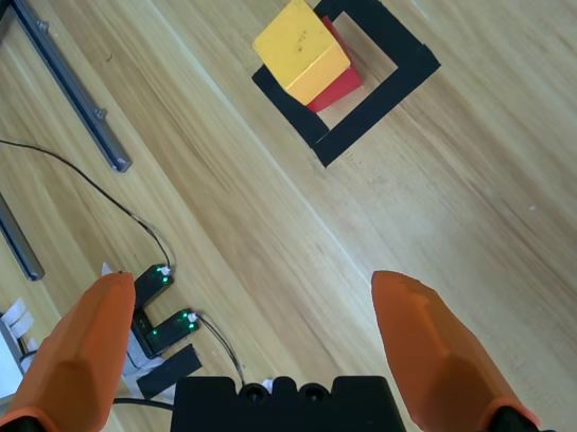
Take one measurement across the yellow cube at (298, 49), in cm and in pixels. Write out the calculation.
Real size ≈ 5.2 cm
Edges: (273, 21), (330, 84)
Apparent size = √((330 - 273)² + (84 - 21)²) = 85 px
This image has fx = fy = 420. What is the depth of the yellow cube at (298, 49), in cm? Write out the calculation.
Distance = focal length · real size / apparent size = 420 · 5.2 / 85 = 25.7 cm
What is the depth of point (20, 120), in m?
0.495
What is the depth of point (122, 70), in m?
0.413
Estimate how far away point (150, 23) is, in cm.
39.1
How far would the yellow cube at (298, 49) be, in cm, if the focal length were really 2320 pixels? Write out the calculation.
Distance = focal length · real size / apparent size = 2320 · 5.2 / 85 = 141.9 cm
